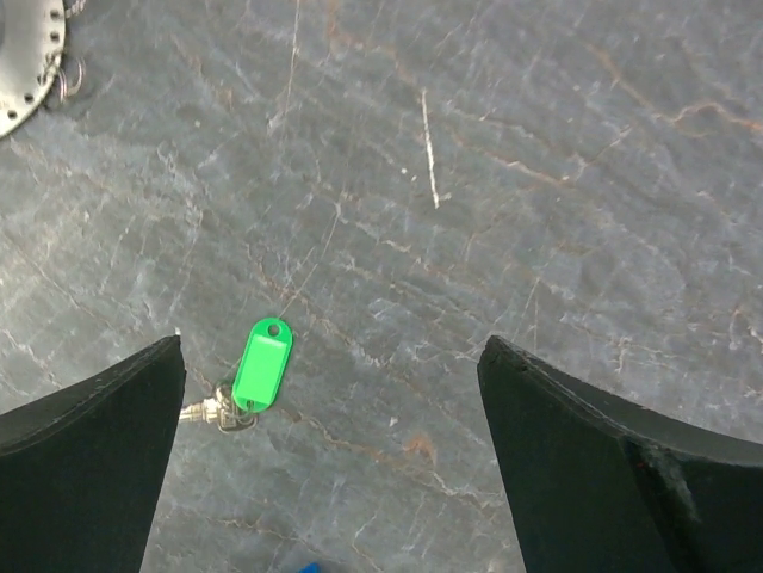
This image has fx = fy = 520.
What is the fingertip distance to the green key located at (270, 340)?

120mm

